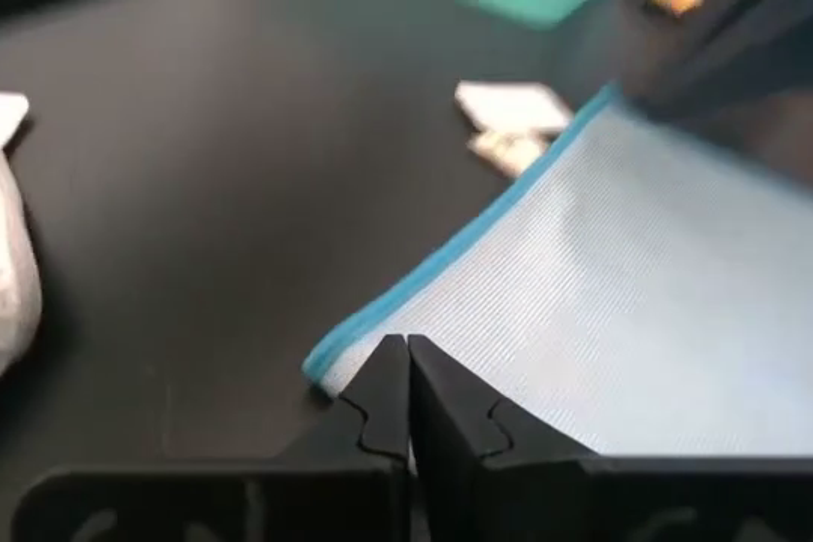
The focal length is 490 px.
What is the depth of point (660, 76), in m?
0.170
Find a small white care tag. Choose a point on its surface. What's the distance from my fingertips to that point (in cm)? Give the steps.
Where the fingertips would meet: at (407, 360), depth ≈ 11.0 cm
Small white care tag: at (514, 107), depth ≈ 23.2 cm
Ahead = object depth − fingertip depth = 23.2 − 11.0 = 12.2 cm
Right of the fingertips ≈ 6.3 cm
Down from the fingertips ≈ -9.9 cm
Total distance = √(ahead² + right² + down²) = √(12.2² + 6.3² + (-9.9)²) = 16.9 cm
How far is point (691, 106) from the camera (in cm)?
17.1
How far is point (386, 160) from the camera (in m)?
0.200
